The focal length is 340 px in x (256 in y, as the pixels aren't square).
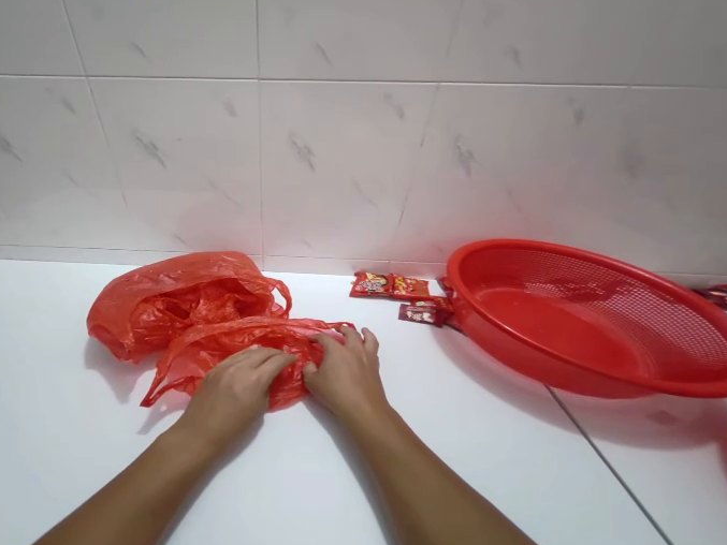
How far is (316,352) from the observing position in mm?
500

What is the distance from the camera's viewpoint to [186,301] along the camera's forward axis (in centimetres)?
48.7

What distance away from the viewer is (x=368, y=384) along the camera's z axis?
413mm

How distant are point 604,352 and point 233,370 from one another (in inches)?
21.47

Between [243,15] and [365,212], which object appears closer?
[243,15]

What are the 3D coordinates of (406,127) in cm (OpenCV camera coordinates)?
(6.5, -29.1, 50.6)

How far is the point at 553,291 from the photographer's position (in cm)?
75.7

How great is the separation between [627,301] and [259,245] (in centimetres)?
70.3

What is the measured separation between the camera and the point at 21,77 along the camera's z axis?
0.350 meters

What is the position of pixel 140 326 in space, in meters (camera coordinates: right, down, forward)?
(-0.273, 0.092, 0.384)

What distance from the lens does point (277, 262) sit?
0.678m

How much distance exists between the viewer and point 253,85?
1.367 ft

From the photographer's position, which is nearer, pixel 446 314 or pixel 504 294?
pixel 446 314

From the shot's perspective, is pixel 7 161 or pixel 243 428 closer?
pixel 243 428

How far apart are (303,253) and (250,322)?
9.75 inches

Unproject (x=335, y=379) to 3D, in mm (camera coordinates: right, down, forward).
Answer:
(-35, 159, 409)

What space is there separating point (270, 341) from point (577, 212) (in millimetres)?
618

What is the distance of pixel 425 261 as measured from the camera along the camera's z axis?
734mm

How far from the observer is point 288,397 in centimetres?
43.0

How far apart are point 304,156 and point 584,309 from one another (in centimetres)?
61.0

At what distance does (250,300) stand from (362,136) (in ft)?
1.284
